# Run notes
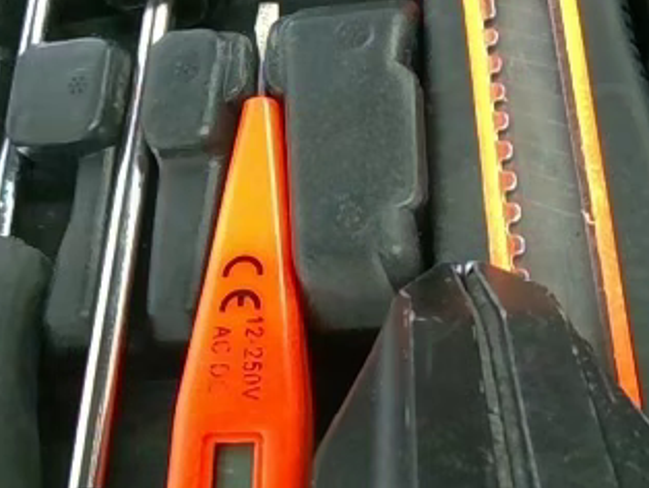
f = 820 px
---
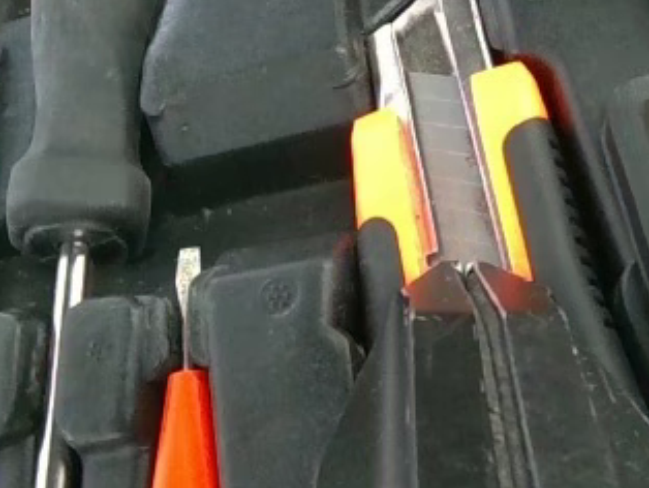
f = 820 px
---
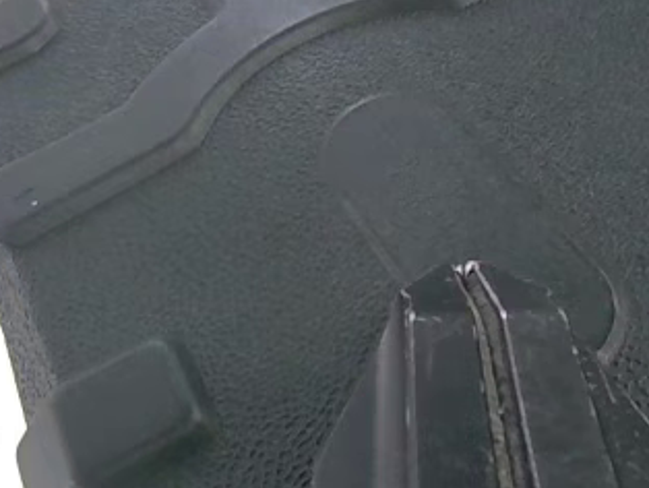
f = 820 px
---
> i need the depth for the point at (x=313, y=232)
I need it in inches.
About 5.0 inches from the camera.
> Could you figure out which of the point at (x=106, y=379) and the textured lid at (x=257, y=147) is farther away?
The more distant is the textured lid at (x=257, y=147).
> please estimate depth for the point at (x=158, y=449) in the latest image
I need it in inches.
About 4.4 inches from the camera.
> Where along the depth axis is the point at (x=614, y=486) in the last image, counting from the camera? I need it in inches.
It's about 2.3 inches away.
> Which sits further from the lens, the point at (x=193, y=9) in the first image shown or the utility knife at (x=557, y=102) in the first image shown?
The point at (x=193, y=9) in the first image shown, it's more distant.
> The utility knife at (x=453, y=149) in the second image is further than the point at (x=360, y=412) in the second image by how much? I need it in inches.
Roughly 1.6 inches.
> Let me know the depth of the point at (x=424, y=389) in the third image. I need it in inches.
2.6 inches from the camera.
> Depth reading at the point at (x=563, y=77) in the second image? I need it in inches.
Roughly 4.3 inches from the viewpoint.
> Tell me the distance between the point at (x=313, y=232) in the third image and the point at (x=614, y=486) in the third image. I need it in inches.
It comes to 3.0 inches.
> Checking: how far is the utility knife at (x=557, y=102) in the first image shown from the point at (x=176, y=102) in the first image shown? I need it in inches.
Around 2.2 inches.
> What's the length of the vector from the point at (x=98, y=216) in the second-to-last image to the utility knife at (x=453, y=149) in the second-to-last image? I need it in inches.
Looks like 2.1 inches.
